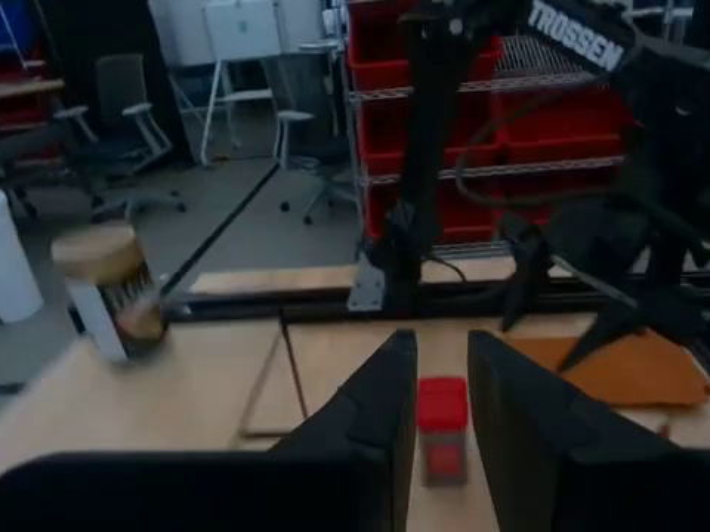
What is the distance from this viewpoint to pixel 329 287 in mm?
771

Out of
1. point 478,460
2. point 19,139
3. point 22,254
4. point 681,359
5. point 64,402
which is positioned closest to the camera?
point 64,402

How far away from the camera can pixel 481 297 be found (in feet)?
2.183

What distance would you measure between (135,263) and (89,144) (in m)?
4.109

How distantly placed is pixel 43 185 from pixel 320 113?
3088 mm

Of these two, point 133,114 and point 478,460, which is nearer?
point 478,460

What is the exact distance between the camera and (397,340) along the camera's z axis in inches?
3.86

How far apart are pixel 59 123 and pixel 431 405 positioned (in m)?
4.355

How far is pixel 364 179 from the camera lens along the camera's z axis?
1.977 m

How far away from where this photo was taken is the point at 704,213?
338 mm

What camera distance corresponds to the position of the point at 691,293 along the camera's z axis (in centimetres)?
59.9

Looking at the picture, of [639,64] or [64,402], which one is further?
[64,402]

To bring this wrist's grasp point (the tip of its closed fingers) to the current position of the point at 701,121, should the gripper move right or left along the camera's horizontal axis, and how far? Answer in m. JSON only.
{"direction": "right", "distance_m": 0.229}

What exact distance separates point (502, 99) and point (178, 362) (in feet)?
6.064

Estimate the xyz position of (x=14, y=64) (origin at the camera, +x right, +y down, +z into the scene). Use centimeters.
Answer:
(-277.4, -165.1, 418.0)

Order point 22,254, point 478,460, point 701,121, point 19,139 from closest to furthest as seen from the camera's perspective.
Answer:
point 701,121 → point 478,460 → point 22,254 → point 19,139

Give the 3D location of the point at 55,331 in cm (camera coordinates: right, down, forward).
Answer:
(-141.3, 31.3, 239.2)

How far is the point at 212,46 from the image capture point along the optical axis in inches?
187.26

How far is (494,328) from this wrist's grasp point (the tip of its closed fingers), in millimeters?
560

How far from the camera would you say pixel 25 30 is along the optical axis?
13.513 ft

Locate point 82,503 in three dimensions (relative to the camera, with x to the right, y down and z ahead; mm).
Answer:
(-20, 18, 38)

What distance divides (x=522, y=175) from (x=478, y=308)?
4.634 feet

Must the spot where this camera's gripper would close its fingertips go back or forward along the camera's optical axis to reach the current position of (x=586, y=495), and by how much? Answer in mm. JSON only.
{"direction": "back", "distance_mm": 57}

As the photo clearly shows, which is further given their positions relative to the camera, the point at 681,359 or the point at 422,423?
the point at 681,359

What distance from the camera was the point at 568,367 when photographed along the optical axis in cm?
38.8

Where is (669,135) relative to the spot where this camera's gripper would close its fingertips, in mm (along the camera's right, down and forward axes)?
(218, -120, 233)

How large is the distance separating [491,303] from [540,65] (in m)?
1.496
